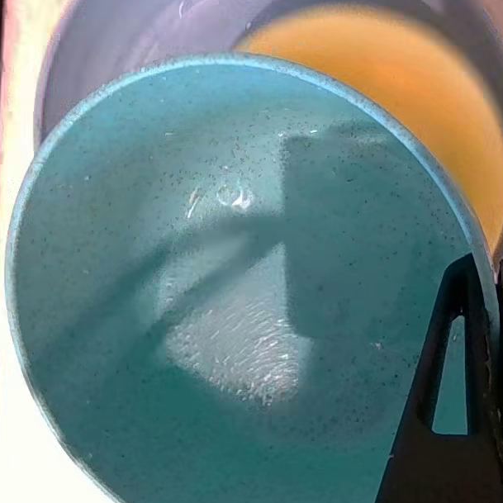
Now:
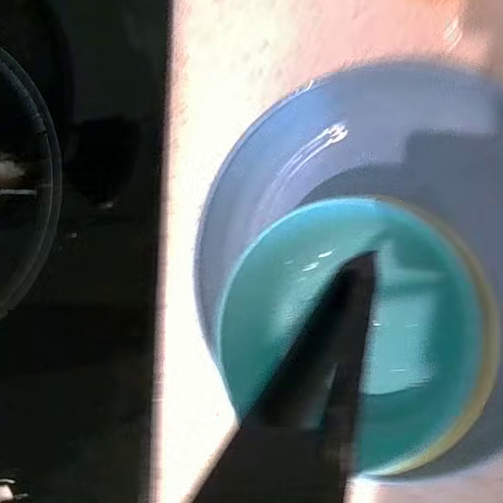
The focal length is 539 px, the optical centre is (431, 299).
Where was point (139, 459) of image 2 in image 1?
out of view
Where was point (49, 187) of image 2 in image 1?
out of view
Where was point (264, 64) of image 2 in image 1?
out of view
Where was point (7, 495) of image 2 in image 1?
out of view
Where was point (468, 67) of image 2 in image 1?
out of view
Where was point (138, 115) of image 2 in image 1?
out of view
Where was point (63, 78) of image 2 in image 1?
out of view
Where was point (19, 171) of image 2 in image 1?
out of view
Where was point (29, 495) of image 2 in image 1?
out of view
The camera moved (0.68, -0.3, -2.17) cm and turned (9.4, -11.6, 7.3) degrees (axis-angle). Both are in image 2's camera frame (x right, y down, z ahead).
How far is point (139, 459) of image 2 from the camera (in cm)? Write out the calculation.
Match in image 1: out of view, so can't triangulate
Depth ≈ 29.3 cm
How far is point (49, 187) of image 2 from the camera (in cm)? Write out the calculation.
Match in image 1: out of view, so can't triangulate
Depth ≈ 29.3 cm
